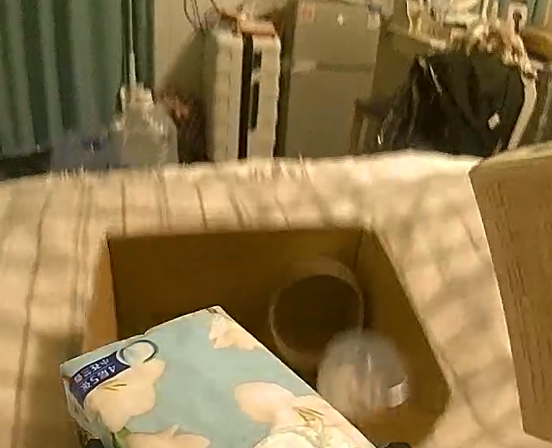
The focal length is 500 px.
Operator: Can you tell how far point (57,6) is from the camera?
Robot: 1996 mm
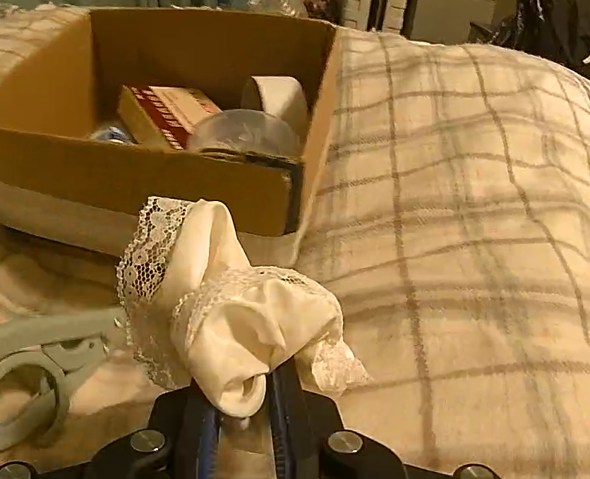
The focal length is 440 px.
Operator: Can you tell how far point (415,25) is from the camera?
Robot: 1791 mm
